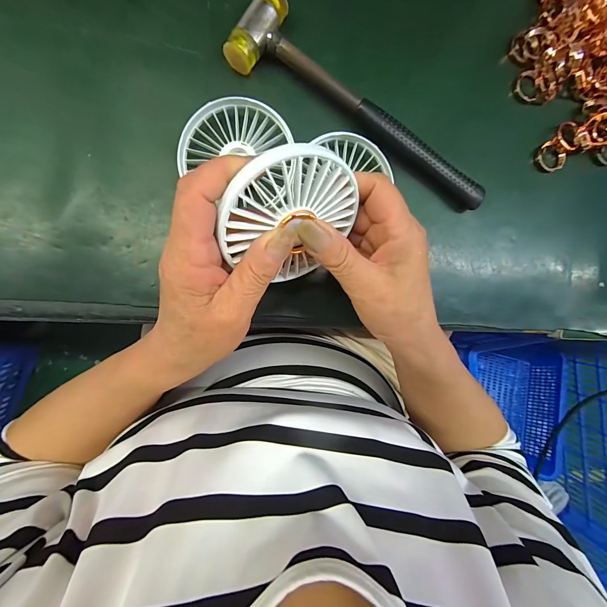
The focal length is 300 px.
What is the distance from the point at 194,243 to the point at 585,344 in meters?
1.08

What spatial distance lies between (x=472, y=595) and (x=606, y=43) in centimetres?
43.8

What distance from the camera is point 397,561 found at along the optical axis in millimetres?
156

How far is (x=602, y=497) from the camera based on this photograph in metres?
0.86

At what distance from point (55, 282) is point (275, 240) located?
0.620 feet

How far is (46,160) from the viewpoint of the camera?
0.748 ft

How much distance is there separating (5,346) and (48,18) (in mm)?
932

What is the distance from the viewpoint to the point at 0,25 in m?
0.22

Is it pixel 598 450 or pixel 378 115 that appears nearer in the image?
pixel 378 115

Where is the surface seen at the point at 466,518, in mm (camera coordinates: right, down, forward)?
(98, 129, 181)

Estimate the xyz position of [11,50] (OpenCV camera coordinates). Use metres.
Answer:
(-0.213, -0.185, 0.224)

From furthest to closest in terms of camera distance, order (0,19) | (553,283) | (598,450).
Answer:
(598,450), (553,283), (0,19)

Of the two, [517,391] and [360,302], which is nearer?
[360,302]

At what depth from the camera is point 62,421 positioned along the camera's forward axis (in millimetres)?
230

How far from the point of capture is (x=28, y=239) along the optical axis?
233 mm

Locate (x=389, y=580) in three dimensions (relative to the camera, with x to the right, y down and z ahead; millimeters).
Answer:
(42, 133, 146)

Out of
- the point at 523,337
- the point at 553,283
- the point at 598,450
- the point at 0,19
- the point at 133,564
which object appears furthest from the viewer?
the point at 598,450

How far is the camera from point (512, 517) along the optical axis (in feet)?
0.68

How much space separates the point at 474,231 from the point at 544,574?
24.9 cm

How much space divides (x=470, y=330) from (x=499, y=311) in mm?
32

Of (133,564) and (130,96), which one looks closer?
(133,564)

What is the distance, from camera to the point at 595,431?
0.86m

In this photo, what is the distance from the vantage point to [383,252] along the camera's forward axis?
187mm
